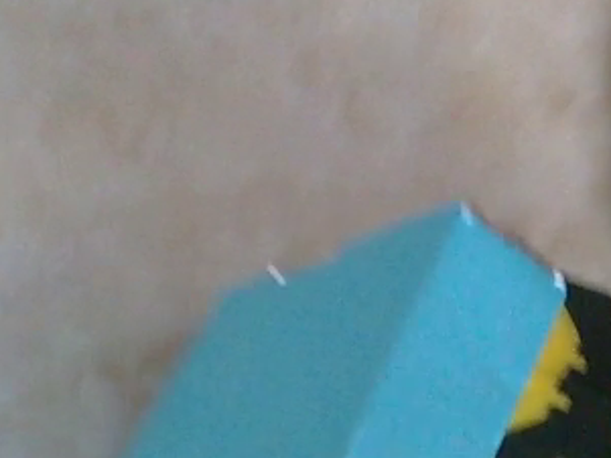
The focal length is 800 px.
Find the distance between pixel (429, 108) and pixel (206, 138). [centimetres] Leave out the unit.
11.3
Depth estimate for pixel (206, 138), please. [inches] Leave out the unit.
11.8
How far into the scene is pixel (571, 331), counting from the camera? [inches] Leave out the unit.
7.8
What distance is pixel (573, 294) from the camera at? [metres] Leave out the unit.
0.203
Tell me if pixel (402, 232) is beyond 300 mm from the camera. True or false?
false
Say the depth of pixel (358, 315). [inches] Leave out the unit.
6.3
